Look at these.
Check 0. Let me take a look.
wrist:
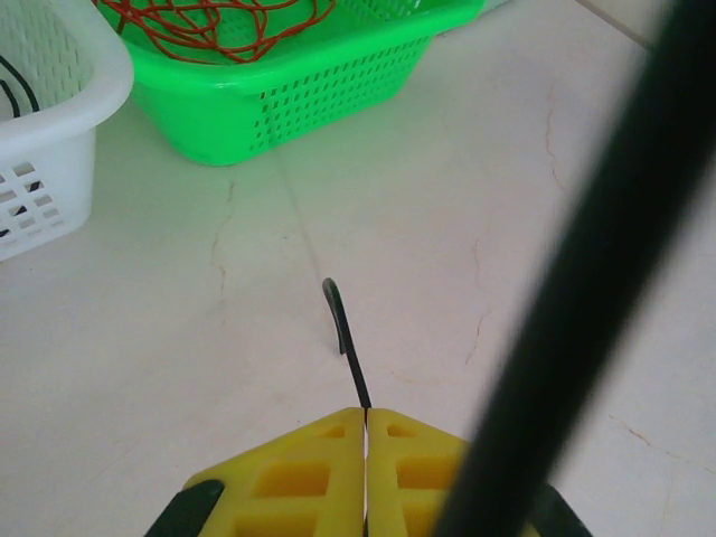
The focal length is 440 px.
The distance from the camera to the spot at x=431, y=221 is thirty centimetres.
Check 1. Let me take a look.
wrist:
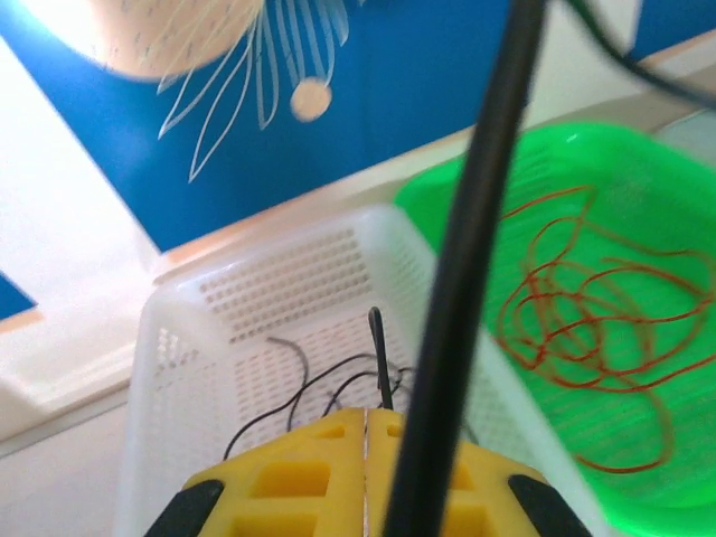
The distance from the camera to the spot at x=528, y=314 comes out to forty-two centimetres.
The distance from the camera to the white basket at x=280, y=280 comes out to forty-five centimetres.
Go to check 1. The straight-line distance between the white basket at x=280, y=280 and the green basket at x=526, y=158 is thirty centimetres.
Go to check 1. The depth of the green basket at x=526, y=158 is forty-eight centimetres.
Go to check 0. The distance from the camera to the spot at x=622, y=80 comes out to forty-six centimetres.
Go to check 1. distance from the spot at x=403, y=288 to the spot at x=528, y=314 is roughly thirteen centimetres
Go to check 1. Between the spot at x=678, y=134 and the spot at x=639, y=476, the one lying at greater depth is the spot at x=678, y=134.
